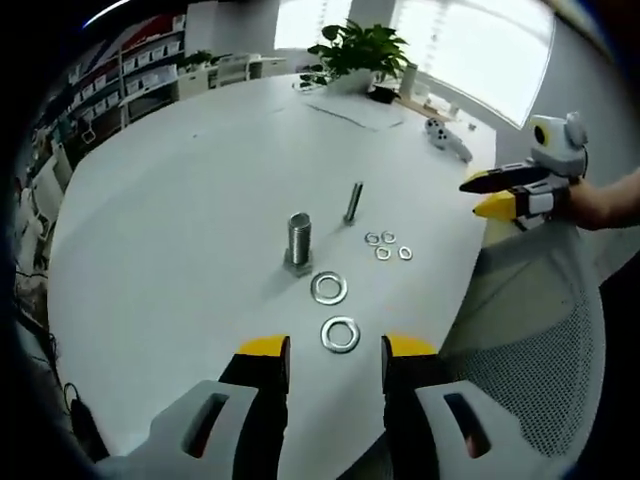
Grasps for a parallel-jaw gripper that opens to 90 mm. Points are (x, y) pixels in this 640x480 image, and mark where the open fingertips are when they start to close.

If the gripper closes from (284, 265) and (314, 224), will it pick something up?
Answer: Yes

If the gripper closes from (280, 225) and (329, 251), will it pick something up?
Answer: Yes

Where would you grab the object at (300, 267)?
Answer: [[284, 236], [316, 250]]

